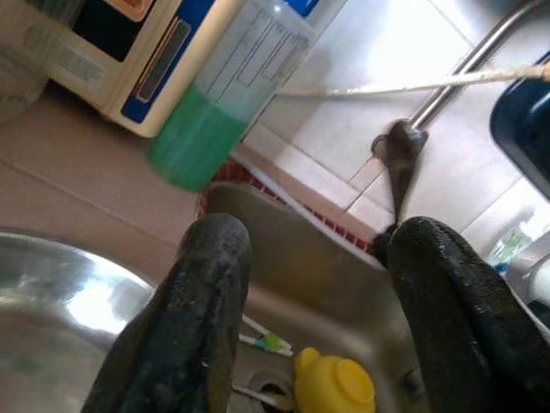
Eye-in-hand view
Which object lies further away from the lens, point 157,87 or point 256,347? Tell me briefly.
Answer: Out of point 157,87 and point 256,347, the one further from the camera is point 256,347.
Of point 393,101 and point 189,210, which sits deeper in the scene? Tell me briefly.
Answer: Between point 189,210 and point 393,101, the one that lies farther from the camera is point 393,101.
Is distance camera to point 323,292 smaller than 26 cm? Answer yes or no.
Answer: No
